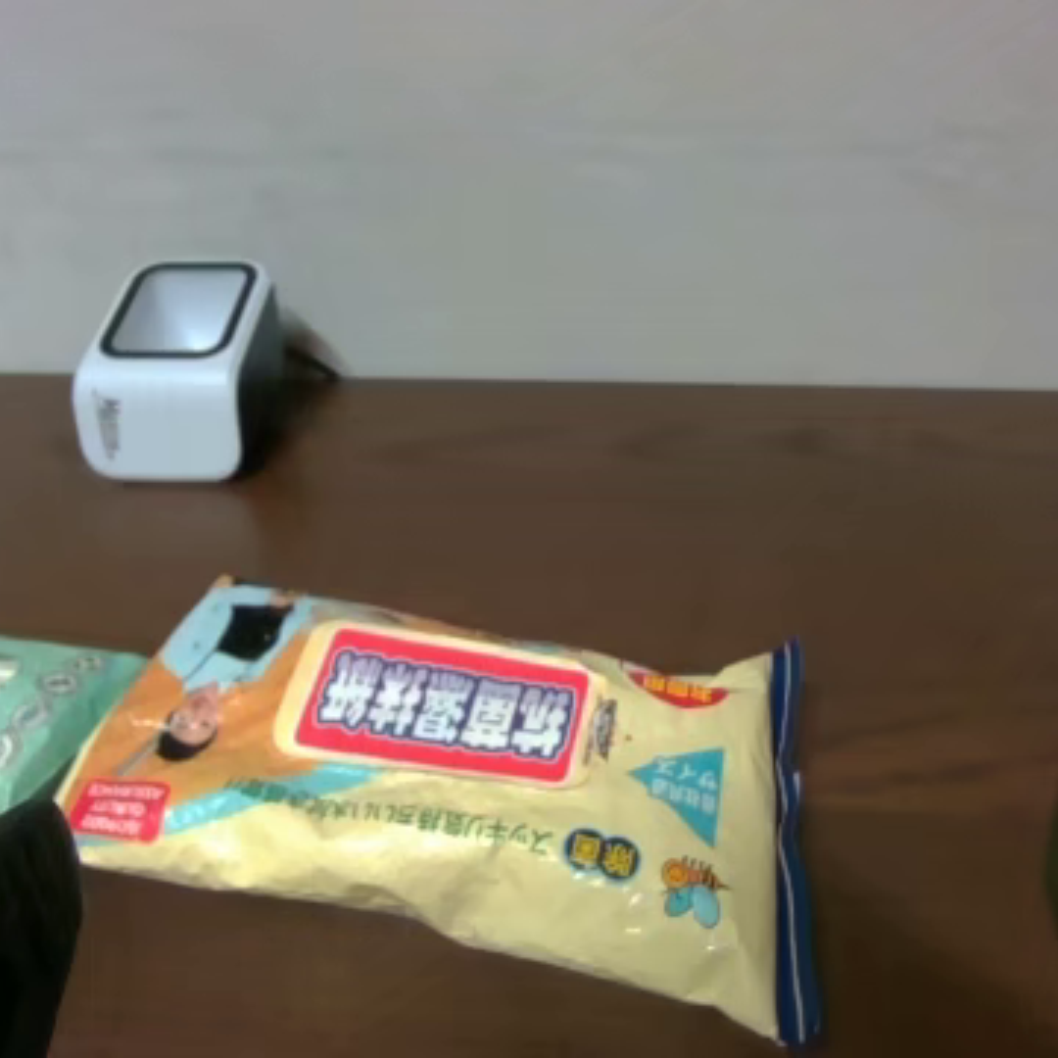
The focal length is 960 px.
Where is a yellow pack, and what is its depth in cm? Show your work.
Location: (354, 753)
Edges: (143, 678), (795, 844)
Apparent span = √((795 − 143)² + (844 − 678)²) = 673 px
Physical span ≈ 19.8 cm
Distance = focal length × physical span ÷ apparent span = 960 × 19.8 ÷ 673 = 28.2 cm
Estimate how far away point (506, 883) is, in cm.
24.1
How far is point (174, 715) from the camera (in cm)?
28.5
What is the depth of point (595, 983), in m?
0.26
